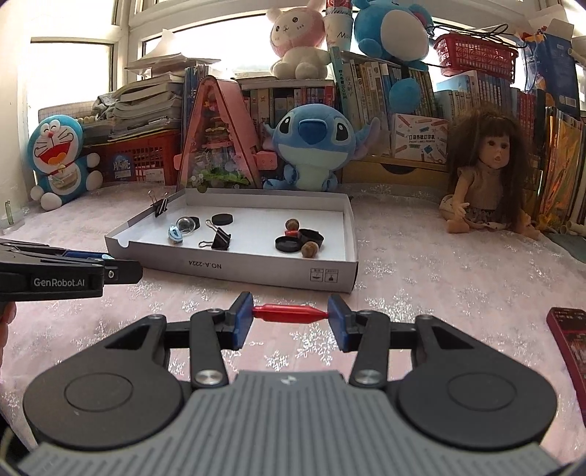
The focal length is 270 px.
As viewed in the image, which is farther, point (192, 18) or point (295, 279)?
point (192, 18)

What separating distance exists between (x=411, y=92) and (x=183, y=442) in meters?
0.608

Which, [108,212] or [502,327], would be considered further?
[108,212]

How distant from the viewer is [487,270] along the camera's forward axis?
0.285 meters

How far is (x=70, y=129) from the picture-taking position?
0.491 m

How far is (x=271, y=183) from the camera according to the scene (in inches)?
18.47

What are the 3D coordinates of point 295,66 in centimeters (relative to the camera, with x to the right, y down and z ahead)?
(1.3, -38.7, 54.9)

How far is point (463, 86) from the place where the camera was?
1.470 ft

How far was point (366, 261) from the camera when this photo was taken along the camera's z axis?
0.318m

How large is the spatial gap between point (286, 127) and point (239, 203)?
15.7cm

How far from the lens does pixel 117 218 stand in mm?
433

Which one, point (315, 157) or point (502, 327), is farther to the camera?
point (315, 157)

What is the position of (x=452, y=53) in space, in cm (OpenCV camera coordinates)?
(37.3, -41.2, 44.2)

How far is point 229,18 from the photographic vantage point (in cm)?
63.6

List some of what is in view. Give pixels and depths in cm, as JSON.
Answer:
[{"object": "black lidded pot", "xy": [295, 242], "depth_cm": 35.1}, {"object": "binder clip", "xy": [159, 205], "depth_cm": 40.5}]

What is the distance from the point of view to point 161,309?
0.754 ft

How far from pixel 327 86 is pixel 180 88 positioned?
0.347 metres

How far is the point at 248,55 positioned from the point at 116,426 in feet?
2.774
